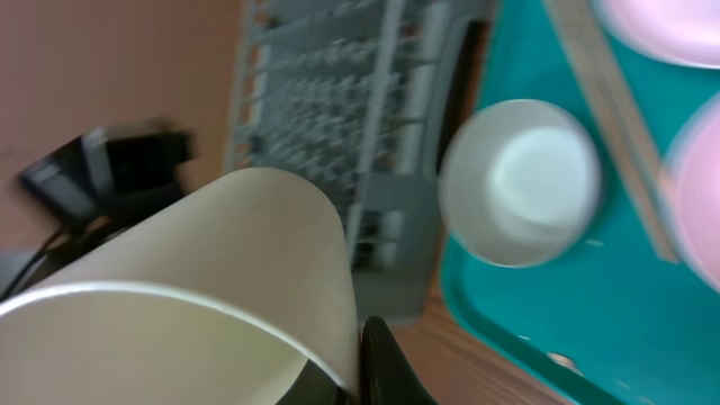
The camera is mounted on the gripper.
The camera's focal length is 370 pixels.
### How far is the white bowl at <521, 164> away from the chopstick at <593, 62> in mm?
88 millimetres

### Along the viewing direction, how far away is the white bowl at <521, 164> in mm?
303 millimetres

### Jaw opening for the white bowl at <521, 164> in mm?
115 millimetres

